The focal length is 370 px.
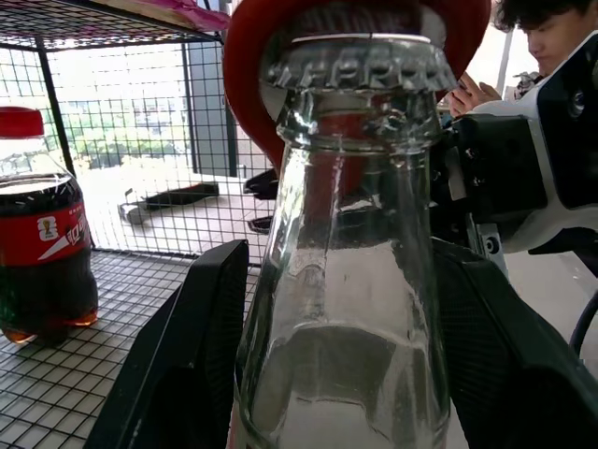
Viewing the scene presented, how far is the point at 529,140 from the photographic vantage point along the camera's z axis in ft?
0.472

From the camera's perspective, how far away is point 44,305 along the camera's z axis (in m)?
0.246

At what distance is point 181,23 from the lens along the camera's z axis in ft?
0.853

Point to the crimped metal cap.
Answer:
[360,62]

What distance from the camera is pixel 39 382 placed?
0.226 m

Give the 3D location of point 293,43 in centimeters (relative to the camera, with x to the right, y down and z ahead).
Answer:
(-0.1, -3.6, 7.3)

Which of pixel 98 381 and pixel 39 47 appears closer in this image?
pixel 98 381

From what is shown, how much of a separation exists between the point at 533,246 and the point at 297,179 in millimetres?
135

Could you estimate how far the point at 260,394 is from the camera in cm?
7.2

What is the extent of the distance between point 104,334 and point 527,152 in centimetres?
28.7

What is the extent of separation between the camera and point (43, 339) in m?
0.262

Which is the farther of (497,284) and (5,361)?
(5,361)

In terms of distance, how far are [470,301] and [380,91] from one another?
0.043 m

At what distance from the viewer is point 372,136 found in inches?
2.81

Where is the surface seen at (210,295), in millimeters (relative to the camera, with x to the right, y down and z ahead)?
(-18, 14, 72)

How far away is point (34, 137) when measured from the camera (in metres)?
0.221

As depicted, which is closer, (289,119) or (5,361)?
(289,119)
